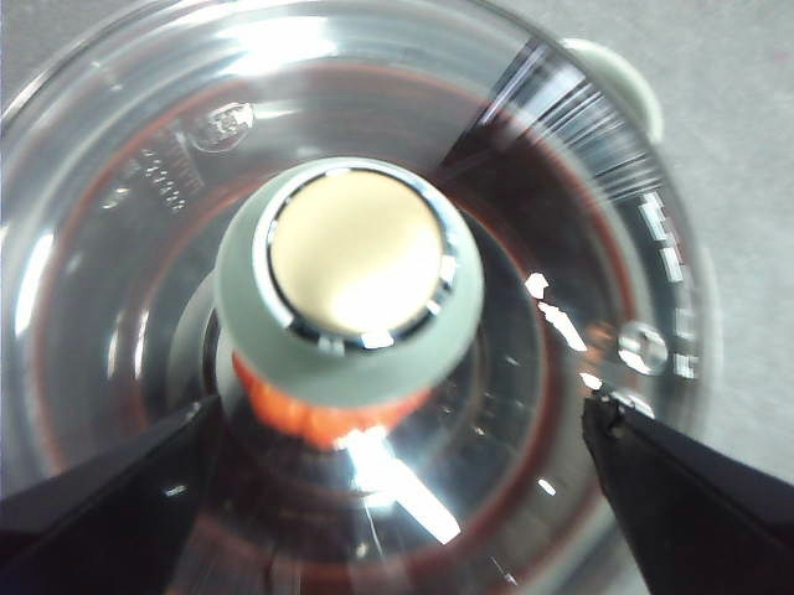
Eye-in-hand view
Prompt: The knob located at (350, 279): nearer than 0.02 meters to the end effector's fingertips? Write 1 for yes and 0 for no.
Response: 0

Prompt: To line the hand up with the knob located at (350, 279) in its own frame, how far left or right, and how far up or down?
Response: left by 0.013 meters, then up by 0.030 meters

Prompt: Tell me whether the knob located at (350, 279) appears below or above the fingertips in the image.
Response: above

